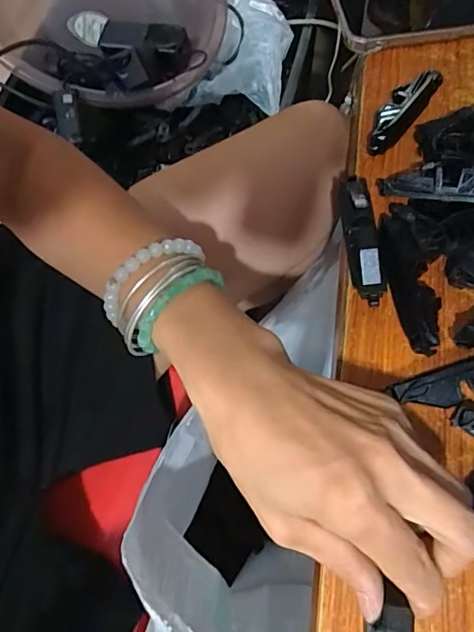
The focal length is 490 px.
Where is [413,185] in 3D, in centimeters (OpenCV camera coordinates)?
(10.4, -7.7, 27.6)

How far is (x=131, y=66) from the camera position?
657 mm

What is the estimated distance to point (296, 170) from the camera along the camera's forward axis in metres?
0.337

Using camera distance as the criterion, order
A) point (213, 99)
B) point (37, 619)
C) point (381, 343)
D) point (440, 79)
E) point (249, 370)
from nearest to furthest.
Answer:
point (249, 370), point (381, 343), point (440, 79), point (37, 619), point (213, 99)

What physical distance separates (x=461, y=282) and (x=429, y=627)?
0.550ft

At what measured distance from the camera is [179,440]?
0.416 metres

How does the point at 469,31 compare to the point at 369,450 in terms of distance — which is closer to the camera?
the point at 369,450

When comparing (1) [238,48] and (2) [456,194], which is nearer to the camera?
(2) [456,194]

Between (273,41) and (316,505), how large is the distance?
0.726 meters

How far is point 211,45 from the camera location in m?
0.760

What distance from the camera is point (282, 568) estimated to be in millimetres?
658

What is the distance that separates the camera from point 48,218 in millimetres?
282

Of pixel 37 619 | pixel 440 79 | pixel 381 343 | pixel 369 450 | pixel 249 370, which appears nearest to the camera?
pixel 369 450

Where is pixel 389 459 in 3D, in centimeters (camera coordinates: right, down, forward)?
(5.8, 5.3, 18.6)

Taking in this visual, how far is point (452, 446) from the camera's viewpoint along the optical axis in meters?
0.246

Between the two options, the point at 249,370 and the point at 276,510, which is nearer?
the point at 276,510

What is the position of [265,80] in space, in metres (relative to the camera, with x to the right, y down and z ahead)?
(0.046, -0.366, 0.727)

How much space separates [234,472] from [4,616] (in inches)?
9.23

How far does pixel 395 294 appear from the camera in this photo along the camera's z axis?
270 millimetres

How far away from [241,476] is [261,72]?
68.3 cm

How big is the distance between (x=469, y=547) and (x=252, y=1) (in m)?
0.783

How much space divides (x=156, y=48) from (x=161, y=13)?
13.1 cm

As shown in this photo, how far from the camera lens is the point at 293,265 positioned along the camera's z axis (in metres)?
0.385
